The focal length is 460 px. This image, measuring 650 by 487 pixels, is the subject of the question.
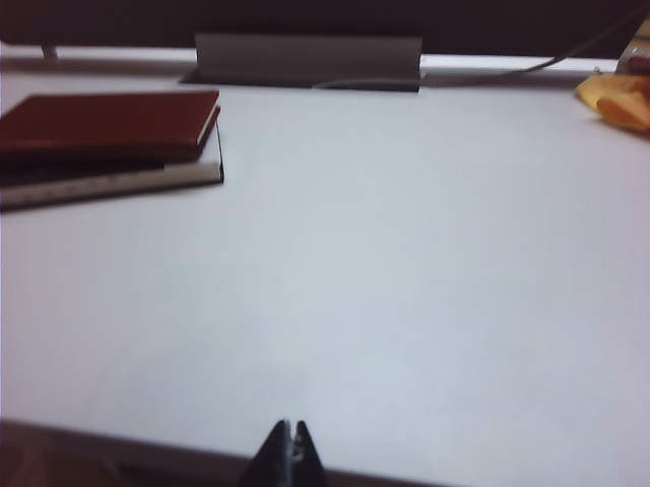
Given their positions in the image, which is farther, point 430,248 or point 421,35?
point 421,35

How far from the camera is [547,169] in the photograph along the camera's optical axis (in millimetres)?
464

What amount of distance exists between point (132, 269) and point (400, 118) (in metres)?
0.381

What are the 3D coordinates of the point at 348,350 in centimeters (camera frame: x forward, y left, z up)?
(27.6, -1.1, -6.5)

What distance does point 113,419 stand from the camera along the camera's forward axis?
0.791 feet

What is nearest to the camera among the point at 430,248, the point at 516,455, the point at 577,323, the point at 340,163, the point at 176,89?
the point at 516,455

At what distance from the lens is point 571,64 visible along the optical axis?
723 mm

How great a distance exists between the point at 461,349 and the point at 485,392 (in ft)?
0.101

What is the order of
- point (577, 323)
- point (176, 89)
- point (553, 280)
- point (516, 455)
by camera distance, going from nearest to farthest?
point (516, 455) < point (577, 323) < point (553, 280) < point (176, 89)

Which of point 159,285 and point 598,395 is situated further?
point 159,285

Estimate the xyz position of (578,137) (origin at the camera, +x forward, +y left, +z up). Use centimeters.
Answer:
(52.6, -28.1, 11.9)

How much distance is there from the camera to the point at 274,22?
0.753 m

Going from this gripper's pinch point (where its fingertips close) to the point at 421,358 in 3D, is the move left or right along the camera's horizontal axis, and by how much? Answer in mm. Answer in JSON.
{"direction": "right", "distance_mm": 62}

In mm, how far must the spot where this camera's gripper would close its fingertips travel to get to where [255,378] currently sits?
173

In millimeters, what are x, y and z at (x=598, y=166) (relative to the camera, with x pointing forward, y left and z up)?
(466, -269, 76)

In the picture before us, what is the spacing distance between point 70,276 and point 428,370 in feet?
0.852

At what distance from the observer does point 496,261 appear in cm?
34.4

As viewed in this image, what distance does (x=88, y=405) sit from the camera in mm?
248

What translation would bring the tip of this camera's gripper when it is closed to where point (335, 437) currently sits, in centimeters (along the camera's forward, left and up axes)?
(13.5, -1.1, -6.0)

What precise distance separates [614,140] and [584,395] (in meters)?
0.381

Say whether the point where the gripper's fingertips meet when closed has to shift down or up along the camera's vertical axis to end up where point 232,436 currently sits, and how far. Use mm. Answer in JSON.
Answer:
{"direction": "down", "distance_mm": 60}

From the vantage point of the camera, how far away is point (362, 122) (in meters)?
0.577

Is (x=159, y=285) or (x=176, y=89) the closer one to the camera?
(x=159, y=285)

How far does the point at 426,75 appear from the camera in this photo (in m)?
0.729

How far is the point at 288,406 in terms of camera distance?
246mm

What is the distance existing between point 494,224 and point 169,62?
683mm

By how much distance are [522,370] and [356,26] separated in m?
0.632
